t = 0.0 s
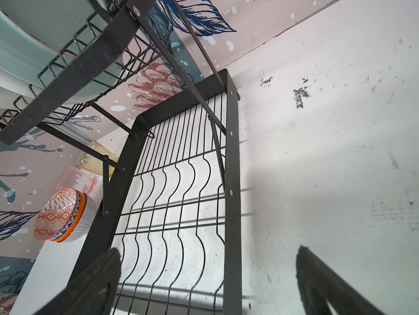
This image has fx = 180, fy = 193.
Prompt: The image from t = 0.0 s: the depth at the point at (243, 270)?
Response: 22.9 centimetres

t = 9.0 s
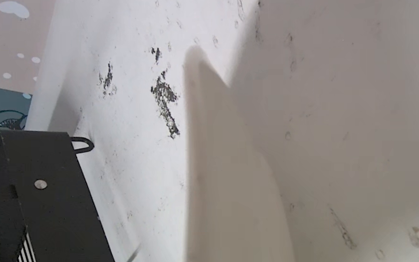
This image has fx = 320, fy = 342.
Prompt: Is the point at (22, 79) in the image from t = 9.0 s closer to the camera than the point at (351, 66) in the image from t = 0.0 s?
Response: no

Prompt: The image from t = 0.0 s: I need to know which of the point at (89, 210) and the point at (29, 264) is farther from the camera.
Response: the point at (29, 264)

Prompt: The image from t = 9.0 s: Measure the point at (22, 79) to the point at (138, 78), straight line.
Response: 29.5 centimetres

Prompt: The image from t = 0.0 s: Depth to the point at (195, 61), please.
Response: 54.1 centimetres

